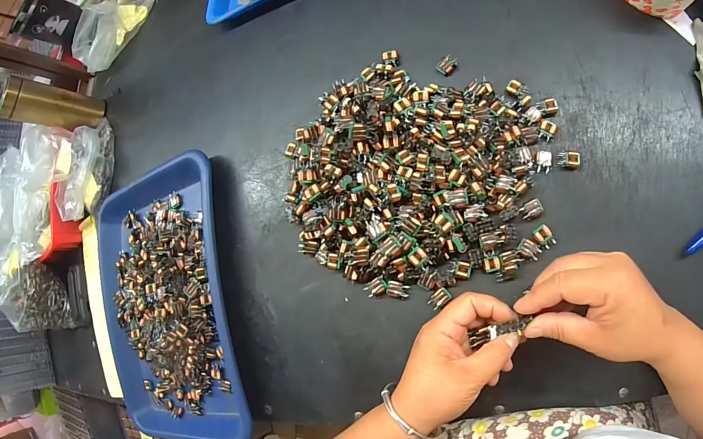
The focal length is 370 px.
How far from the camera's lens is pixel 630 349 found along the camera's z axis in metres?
0.187

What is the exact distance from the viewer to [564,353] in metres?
0.272

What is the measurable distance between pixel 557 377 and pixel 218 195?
1.341 feet

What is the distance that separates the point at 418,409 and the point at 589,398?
170 millimetres

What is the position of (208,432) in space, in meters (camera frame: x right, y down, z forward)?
(-0.191, 0.245, 0.380)

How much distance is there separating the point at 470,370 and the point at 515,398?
0.099 m

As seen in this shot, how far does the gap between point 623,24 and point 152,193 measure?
1.922 ft

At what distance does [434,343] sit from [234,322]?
0.245m

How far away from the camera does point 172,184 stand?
43.2 centimetres

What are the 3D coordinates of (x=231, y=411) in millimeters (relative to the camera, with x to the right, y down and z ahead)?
(-146, 204, 365)

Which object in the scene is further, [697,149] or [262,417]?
[262,417]

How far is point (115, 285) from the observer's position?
463 mm

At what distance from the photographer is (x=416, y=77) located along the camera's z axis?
0.346m

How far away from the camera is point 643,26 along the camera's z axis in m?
0.269

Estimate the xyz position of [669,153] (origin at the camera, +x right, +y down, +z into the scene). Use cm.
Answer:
(28.8, -7.9, 25.2)

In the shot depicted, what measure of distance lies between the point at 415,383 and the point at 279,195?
0.774ft

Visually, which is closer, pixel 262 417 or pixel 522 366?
pixel 522 366

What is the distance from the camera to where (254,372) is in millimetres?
383

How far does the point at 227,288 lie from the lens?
40.8 centimetres

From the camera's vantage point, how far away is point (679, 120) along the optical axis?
24.9 cm
